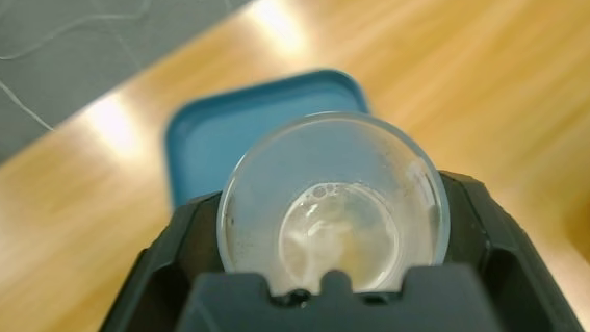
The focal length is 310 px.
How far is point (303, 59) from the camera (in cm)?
27.9
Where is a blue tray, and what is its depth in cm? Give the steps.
Pixel: (211, 131)
Opposite edges: (168, 166), (344, 73)
Size in pixels = sqrt((344 - 168)**2 + (166 - 73)**2) = 199 px
Actual size ~ 16.4 cm
Depth = focal length * actual size / size in pixels = 310 * 16.4 / 199 = 25.5 cm
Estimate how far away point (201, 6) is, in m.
1.29
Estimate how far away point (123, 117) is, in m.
0.27
